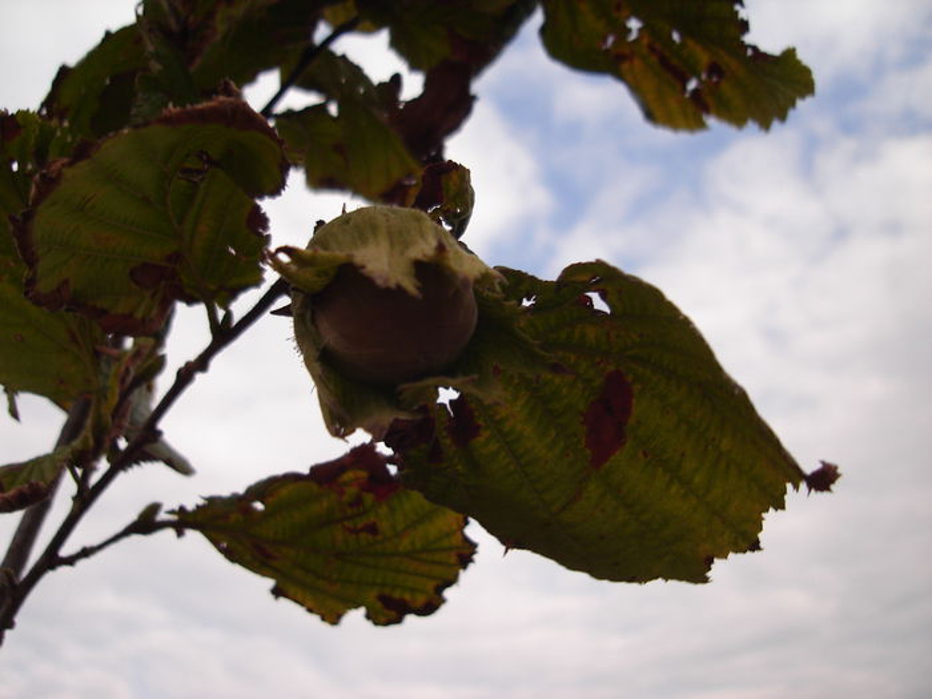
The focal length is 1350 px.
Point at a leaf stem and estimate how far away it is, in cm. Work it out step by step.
Location: (116, 538)
Endpoints: (49, 567), (173, 519)
Apparent size = sqrt((173 - 49)^2 + (567 - 519)^2) = 133 px
Physical size: about 1.9 cm
Depth = focal length * physical size / apparent size = 1350 * 1.9 / 133 = 19.3 cm
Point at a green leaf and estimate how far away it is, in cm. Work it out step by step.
Location: (605, 438)
Endpoints: (397, 422), (800, 478)
Apparent size = sqrt((800 - 397)^2 + (478 - 422)^2) = 407 px
Physical size: about 5.5 cm
Depth = focal length * physical size / apparent size = 1350 * 5.5 / 407 = 18.2 cm
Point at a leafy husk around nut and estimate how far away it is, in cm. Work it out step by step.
Location: (386, 270)
Endpoints: (330, 430), (413, 209)
Apparent size = sqrt((413 - 330)^2 + (430 - 209)^2) = 236 px
Physical size: about 2.6 cm
Depth = focal length * physical size / apparent size = 1350 * 2.6 / 236 = 14.9 cm
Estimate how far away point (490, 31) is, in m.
0.223
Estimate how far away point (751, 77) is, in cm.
23.0
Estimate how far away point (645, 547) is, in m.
0.183
